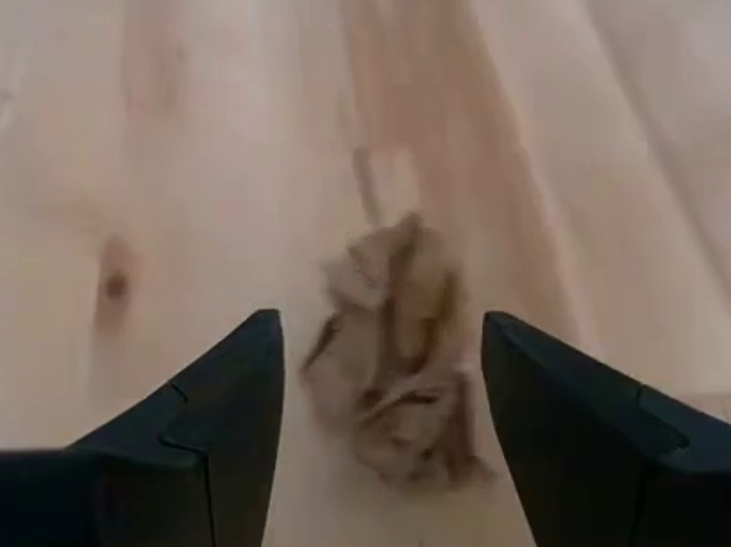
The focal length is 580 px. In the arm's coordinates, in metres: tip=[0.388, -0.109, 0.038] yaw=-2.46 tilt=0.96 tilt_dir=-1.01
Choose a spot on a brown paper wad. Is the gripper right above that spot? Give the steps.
Brown paper wad: at (390, 372)
Spot straight below the gripper: (365, 384)
Gap right in the picture ~ 0.005 m
Gap up in the picture ~ 0.001 m
Picture right, in the arm's axes = (cos(yaw), sin(yaw)) = (cos(-2.46), sin(-2.46)) = (-0.777, -0.630)
Picture up, in the arm's axes = (-sin(yaw), cos(yaw)) = (0.630, -0.777)
Move = gap right * picture right + gap up * picture up = 0.005 * (-0.777, -0.630) + 0.001 * (0.630, -0.777) = (-0.003, -0.004) m
New position = tip + move = (0.388, -0.109) + (-0.003, -0.004) = (0.385, -0.113) m
Distance to move = sqrt((-0.003)**2 + (-0.004)**2) = 0.005 m
Lined up (within 0.02 m)? 0.005 < 0.02, so yes
